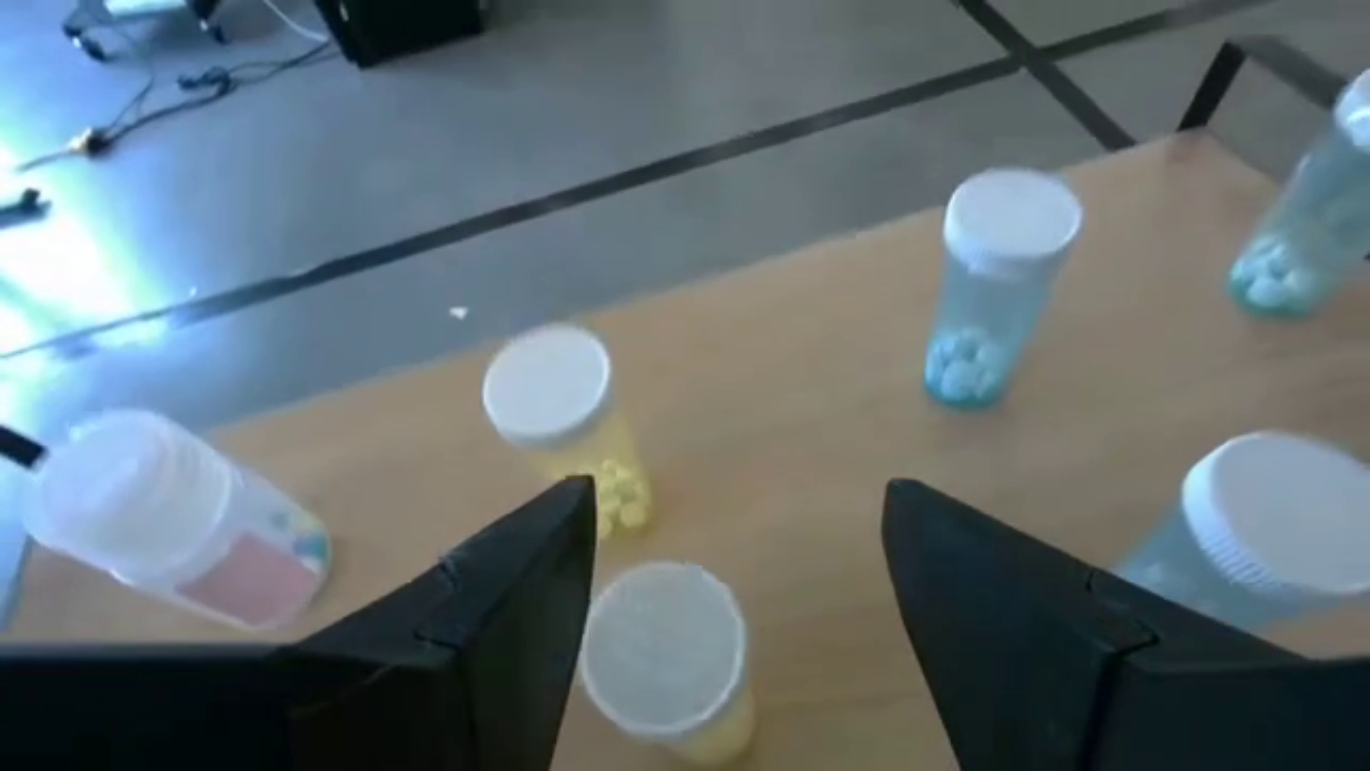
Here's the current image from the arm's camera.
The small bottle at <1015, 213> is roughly 1.0 in across.
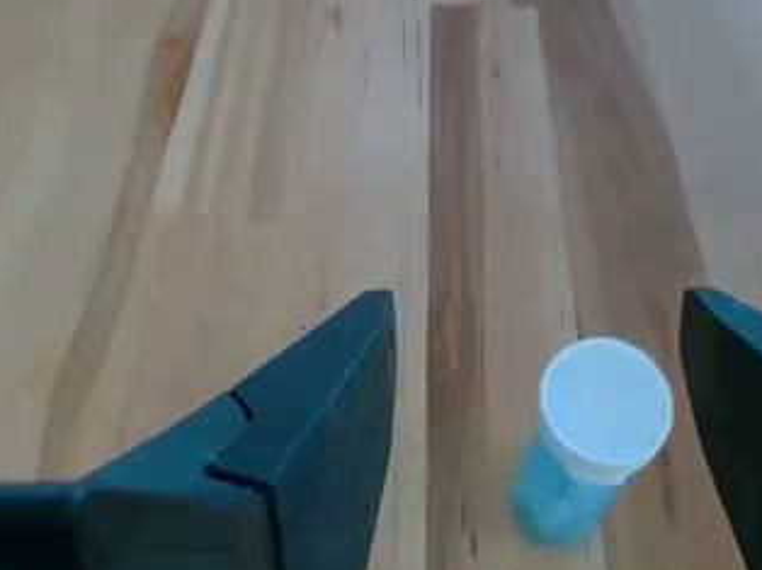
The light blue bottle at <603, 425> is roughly 0.8 in across.
